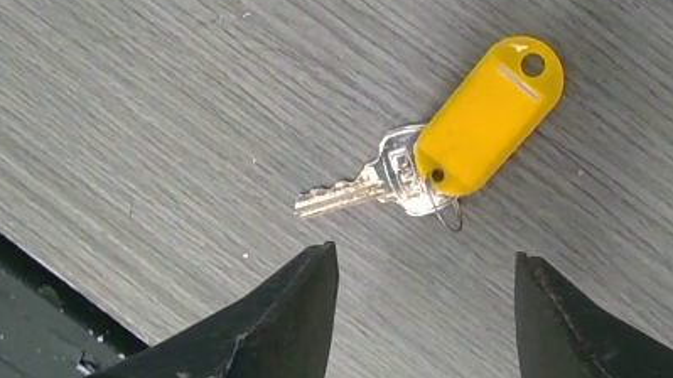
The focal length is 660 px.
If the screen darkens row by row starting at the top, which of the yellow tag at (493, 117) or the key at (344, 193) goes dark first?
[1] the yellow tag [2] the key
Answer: 1
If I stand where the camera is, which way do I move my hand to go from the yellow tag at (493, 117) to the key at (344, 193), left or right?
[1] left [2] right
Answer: 1
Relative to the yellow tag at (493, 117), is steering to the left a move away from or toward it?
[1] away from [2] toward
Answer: 1
